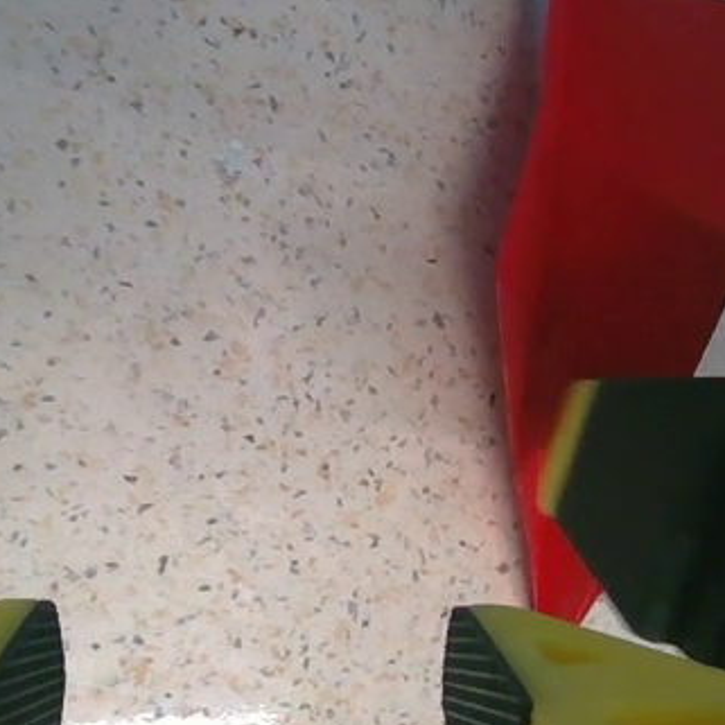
Input: What side-to-side motion aligns the claw with the red plane @ (638, 188)?
A. 4.4 inches left B. 4.4 inches right
Output: B
Input: How far does the arm still need to advance before the fingertips are even with the red plane @ (638, 188)?
A. 11.0 inches B. 25.9 inches C. 7.2 inches D. 16.9 inches
Output: C
